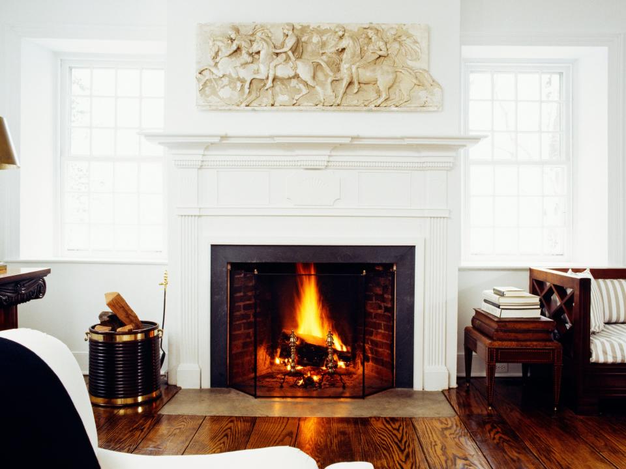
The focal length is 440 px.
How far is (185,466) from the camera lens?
1132 millimetres

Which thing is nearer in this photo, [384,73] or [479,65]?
[384,73]

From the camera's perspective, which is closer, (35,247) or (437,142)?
(437,142)

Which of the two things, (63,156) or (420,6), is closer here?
(420,6)

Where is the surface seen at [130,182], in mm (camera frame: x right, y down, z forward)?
(-1600, -455, 3865)

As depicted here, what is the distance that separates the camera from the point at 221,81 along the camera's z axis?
3193 mm

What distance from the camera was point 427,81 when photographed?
125 inches

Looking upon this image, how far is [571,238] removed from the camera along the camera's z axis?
386 centimetres

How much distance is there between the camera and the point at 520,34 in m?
3.54

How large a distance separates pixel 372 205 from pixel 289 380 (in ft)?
4.63

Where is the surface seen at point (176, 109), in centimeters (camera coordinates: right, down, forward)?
(-100, -92, 322)

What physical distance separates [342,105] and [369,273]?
1232 millimetres

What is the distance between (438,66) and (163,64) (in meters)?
2.30

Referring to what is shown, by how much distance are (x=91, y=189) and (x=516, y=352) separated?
11.8ft

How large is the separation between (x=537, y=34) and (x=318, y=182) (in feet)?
7.15

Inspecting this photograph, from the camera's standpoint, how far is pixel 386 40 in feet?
10.4

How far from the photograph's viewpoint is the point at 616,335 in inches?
112

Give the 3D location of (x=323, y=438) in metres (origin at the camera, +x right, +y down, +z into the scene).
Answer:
(0.06, 1.10, 2.39)

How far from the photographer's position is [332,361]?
3.24 m

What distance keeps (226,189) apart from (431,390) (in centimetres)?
206

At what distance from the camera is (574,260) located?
12.6ft
